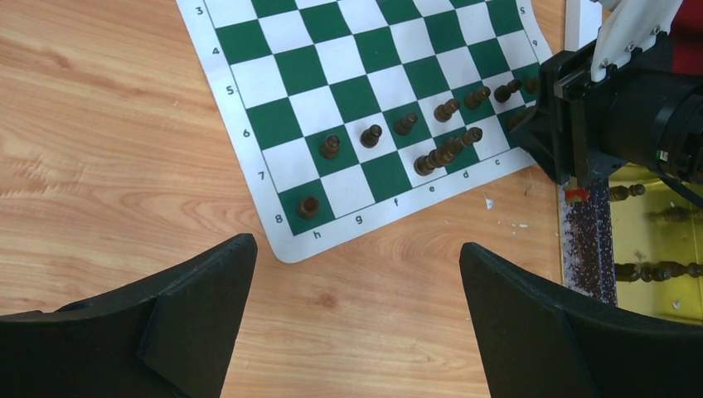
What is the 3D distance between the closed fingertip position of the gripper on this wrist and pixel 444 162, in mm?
154

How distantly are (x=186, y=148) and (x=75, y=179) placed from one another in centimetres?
7.9

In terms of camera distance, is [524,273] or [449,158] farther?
[449,158]

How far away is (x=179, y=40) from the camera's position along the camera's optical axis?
0.941 ft

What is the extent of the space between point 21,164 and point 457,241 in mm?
341

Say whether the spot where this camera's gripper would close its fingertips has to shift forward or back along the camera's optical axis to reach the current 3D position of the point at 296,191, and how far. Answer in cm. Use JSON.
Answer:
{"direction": "forward", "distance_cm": 14.3}

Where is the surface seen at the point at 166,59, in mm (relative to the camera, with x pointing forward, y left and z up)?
(283, 153, 114)

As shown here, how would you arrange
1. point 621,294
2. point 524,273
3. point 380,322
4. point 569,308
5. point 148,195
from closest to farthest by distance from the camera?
point 569,308, point 524,273, point 148,195, point 380,322, point 621,294

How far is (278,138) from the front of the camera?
0.295 metres

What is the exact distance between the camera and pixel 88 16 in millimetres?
273

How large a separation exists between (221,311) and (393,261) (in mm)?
204

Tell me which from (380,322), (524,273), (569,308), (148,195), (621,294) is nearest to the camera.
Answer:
(569,308)

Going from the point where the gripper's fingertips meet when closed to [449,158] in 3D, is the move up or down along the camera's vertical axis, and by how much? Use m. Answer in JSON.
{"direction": "up", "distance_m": 0.052}

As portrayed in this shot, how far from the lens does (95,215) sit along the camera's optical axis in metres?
0.257

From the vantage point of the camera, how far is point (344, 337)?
0.287 m

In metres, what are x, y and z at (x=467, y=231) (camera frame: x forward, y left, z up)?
(0.325, -0.100, -0.026)

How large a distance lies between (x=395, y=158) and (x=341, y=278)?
0.372 feet

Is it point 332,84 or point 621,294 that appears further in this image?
point 621,294

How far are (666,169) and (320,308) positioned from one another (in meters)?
0.247

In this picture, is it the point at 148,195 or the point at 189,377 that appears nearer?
the point at 189,377

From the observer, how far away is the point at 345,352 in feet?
0.939

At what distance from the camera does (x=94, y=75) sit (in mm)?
269

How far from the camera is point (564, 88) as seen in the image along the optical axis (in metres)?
0.219

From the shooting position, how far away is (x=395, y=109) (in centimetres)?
32.2

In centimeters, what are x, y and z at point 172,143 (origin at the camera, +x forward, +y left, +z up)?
(27.6, 14.3, 4.6)

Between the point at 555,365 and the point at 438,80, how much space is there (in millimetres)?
303

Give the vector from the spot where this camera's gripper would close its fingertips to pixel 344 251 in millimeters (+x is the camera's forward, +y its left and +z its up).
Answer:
(147, 10, -22)
